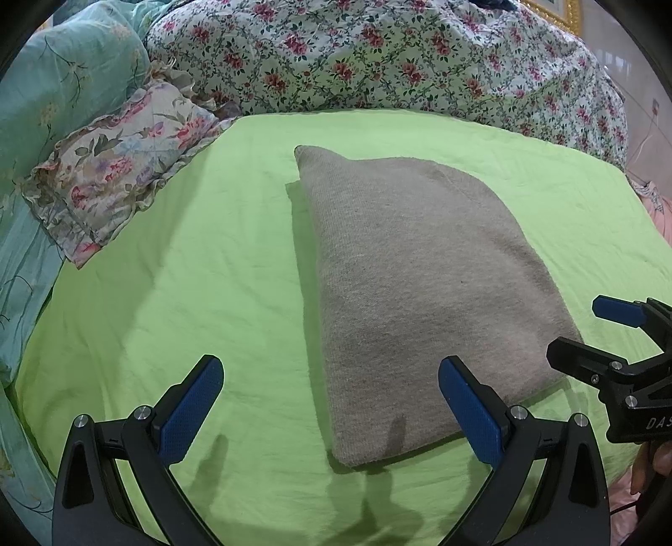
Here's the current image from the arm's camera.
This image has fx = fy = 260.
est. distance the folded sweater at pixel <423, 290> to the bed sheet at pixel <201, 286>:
21.6 centimetres
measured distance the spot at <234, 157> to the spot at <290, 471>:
44.6 centimetres
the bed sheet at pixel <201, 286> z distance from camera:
24.9 centimetres
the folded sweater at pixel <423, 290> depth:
16.4 centimetres
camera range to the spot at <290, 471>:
14.4 centimetres
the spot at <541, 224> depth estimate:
28.0 centimetres
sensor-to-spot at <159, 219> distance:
32.9 centimetres
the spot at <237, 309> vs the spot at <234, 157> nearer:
the spot at <237, 309>
